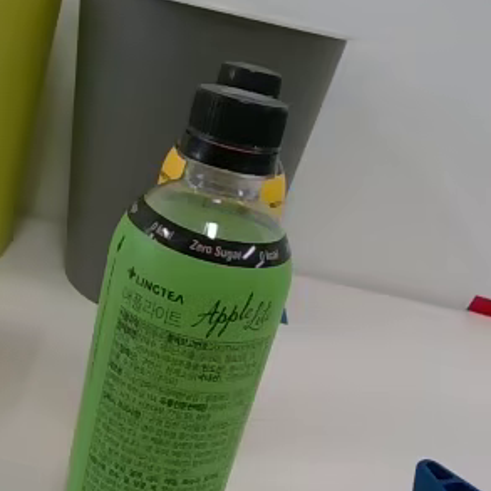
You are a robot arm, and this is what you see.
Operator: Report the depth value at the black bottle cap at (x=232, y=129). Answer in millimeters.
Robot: Estimated at 192 millimeters.
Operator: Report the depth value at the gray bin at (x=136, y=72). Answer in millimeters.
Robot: Estimated at 420 millimeters.
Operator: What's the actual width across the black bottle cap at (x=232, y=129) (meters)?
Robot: Around 0.028 meters across.
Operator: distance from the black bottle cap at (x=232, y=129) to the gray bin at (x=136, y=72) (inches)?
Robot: Close to 9.8 inches.
